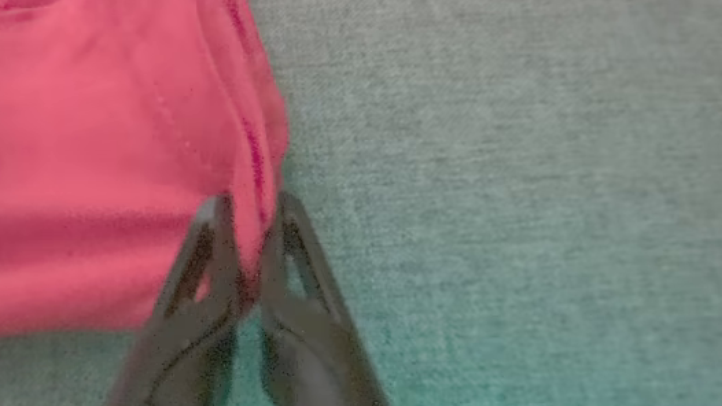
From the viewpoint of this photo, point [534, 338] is 122 millimetres away.
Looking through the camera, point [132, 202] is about 111 millimetres away.
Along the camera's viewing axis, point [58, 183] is 113 millimetres out.
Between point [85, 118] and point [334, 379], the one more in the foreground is point [334, 379].
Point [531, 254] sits 129 millimetres from the camera.
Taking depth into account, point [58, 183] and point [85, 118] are 14 millimetres apart.
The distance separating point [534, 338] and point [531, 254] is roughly 15 millimetres.
